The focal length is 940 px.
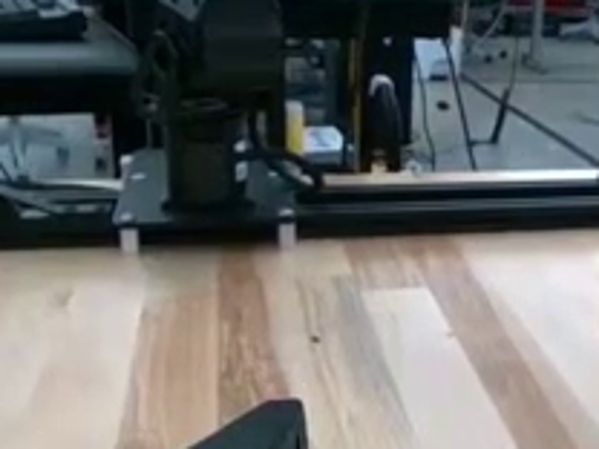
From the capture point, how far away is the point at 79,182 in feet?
2.632

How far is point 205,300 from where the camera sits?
1.916 ft

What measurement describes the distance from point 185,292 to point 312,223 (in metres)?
0.130

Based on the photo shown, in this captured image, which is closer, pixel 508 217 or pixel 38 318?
pixel 38 318

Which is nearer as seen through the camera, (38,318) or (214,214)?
(38,318)

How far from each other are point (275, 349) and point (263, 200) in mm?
200

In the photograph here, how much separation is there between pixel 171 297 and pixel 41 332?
0.265 ft

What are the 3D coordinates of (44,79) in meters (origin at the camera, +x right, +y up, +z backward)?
(-0.270, 0.156, -1.084)

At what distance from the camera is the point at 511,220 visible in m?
0.703

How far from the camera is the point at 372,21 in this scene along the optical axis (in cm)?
117.8

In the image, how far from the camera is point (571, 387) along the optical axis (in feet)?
1.506

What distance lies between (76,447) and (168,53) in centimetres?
30.7

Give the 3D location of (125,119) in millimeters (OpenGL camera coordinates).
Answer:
(-196, 121, -1146)

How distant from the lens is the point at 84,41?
117.3cm

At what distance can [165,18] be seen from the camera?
0.642 metres

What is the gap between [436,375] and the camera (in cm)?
47.6

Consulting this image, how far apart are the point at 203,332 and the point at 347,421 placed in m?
0.129

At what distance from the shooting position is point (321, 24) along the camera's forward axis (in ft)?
3.917

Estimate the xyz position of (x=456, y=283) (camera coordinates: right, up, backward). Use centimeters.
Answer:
(10.3, -3.8, -60.1)

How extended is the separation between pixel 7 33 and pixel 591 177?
0.728 meters
